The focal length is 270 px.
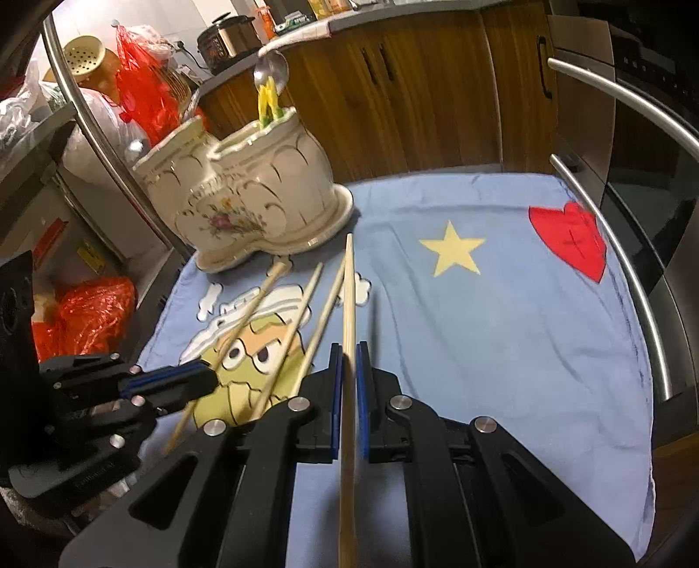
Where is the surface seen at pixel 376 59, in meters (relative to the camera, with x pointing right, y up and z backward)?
(0.105, 0.781, -0.675)

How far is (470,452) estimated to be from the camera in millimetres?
60

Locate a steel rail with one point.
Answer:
(633,271)

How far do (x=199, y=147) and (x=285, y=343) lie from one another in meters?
0.18

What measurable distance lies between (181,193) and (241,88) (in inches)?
38.72

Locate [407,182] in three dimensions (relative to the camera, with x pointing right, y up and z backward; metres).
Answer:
(0.062, 0.106, -0.256)

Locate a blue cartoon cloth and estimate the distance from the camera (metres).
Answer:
[480, 323], 0.146 metres

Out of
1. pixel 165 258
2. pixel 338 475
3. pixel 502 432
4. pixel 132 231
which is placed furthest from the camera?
pixel 132 231

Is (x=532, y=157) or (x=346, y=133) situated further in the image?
(x=346, y=133)

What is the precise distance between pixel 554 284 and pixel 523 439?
10.2 cm

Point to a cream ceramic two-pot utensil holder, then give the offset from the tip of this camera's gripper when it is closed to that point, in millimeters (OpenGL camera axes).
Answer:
(248, 192), offset (-72, 105, -49)

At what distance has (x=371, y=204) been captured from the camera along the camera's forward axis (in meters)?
0.25

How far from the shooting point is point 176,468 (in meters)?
0.05

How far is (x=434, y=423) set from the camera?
69 millimetres

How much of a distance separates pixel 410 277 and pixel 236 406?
0.16 m

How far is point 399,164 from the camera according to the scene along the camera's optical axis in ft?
3.35

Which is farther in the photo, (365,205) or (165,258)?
(165,258)

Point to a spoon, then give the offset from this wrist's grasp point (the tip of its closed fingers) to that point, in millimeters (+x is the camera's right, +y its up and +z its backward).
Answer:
(271, 70), offset (-67, 227, -44)

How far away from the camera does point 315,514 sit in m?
0.11

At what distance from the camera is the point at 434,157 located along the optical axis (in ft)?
3.16

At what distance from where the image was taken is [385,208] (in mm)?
237
